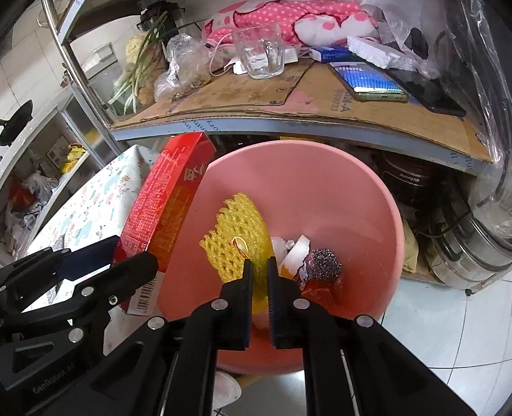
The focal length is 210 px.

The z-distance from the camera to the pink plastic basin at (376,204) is 15.8 cm.
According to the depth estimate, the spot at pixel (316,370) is 4.4 cm from the camera.
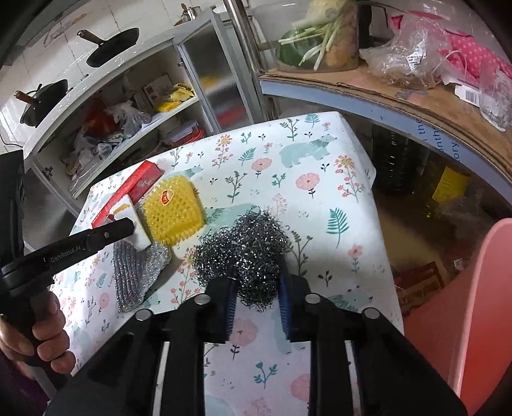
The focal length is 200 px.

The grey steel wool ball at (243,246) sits 12.1 cm from the camera.
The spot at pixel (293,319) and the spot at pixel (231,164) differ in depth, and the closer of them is the spot at pixel (293,319).
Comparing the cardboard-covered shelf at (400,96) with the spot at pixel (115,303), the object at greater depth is the cardboard-covered shelf at (400,96).
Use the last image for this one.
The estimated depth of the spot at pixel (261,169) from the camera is 20.9 cm.
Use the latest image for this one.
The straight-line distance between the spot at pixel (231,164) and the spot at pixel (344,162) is 12.8 cm.
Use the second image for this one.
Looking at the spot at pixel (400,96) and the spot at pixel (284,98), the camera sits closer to the spot at pixel (400,96).
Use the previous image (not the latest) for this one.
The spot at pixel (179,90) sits 32.8 cm from the camera.
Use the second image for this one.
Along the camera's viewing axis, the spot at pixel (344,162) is 17.1 cm out.
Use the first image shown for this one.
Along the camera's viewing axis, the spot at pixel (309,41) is 32.1 cm out.
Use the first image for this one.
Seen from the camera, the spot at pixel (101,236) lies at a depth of 23.8 cm.
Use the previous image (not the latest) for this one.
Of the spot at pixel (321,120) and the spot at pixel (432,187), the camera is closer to the spot at pixel (321,120).
